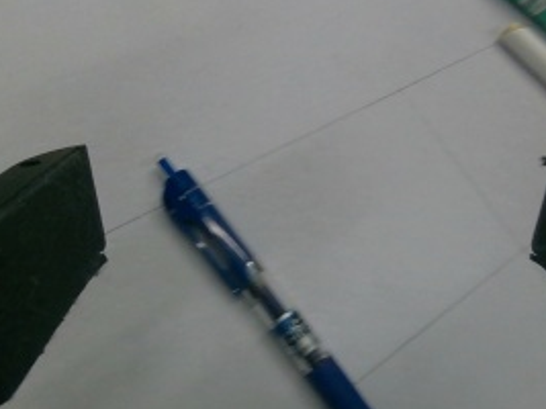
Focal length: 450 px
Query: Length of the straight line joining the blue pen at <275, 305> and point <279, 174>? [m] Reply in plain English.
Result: The vector from the blue pen at <275, 305> to point <279, 174> has a length of 0.056 meters.
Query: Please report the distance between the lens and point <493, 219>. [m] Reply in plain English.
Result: The distance from the camera to point <493, 219> is 0.194 meters.
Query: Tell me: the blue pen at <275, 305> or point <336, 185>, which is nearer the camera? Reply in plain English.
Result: The nearer to the camera, of the blue pen at <275, 305> and point <336, 185>, is the blue pen at <275, 305>.
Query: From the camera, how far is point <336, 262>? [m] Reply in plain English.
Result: Point <336, 262> has a depth from the camera of 0.174 meters.
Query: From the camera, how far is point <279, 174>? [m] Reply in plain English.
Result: The scene depth at point <279, 174> is 0.184 meters.
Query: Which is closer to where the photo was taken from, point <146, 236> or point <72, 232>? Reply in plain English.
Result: Between point <72, 232> and point <146, 236>, the nearer to the camera turns out to be point <72, 232>.
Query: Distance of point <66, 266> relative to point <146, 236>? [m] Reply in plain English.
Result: As the crow flies, point <146, 236> to point <66, 266> is 0.086 meters.
